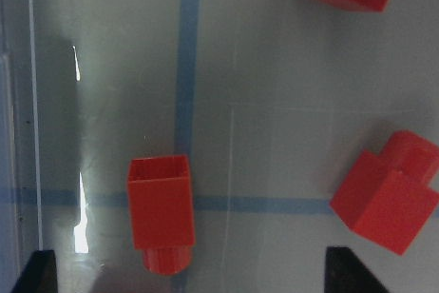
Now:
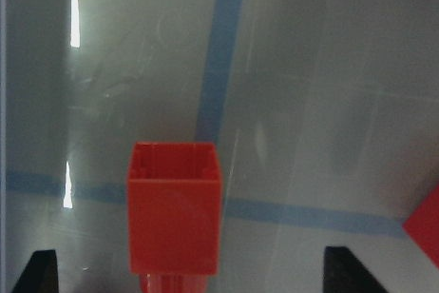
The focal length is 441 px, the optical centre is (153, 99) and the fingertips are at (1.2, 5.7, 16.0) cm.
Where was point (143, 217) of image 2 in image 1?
[140, 207]
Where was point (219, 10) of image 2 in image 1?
[180, 63]
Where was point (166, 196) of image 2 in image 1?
[154, 190]
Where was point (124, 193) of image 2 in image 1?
[127, 198]
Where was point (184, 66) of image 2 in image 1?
[161, 102]
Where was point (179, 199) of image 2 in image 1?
[162, 192]
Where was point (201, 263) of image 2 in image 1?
[183, 236]
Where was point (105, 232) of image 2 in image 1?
[117, 229]
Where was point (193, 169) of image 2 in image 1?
[173, 173]
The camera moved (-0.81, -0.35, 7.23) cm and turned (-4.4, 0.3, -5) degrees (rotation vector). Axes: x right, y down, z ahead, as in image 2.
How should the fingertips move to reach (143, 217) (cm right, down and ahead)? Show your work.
Match in image 1: (140, 207)
Lens distortion: small
Without the rotation = (140, 207) rotated by (4.4, -0.3, 5) degrees = (130, 170)
Disparity in y = 170 - 217 = -47 px
Pixels from centre = 170 - 99 = 71 px
Depth = (focal length * move down - pixels from centre * move ahead) / disparity = (441 * (-0.35) - 71 * 7.23) / (-47) = (-154.35 - 513.33) / (-47) = -667.68 / (-47) = 14.2 cm
Right of the camera = (x - centre x) * depth / focal length = (143 - 153) * 14.2 / 441 = -0.3 cm
Down from the camera = (y - centre y) * depth / focal length = (217 - 99) * 14.2 / 441 = 3.8 cm
From the fingertips = (right, down, depth) - fingertips = (-0.3, 3.8, 14.2) - (1.2, 5.7, 16.0) = (-1.5, -1.9, -1.8) cm
Between the fingers? no
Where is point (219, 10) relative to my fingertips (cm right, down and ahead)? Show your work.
Match in image 1: (180, 63)
Lens distortion: small
Without the rotation = (180, 63) rotated by (4.4, -0.3, 5) degrees = (182, 31)
Disparity in x = 182 - 219 = -37 px
Pixels from centre = 182 - 153 = 29 px
Depth = (focal length * move right - pixels from centre * move ahead) / disparity = (441 * (-0.81) - 29 * 7.23) / (-37) = (-357.21 - 209.67) / (-37) = -566.88 / (-37) = 15.3 cm
Right of the camera = (x - centre x) * depth / focal length = (219 - 153) * 15.3 / 441 = 2.3 cm
Down from the camera = (y - centre y) * depth / focal length = (10 - 99) * 15.3 / 441 = -3.1 cm
From the fingertips = (right, down, depth) - fingertips = (2.3, -3.1, 15.3) - (1.2, 5.7, 16.0) = (1.1, -8.8, -0.7) cm
Between the fingers? no
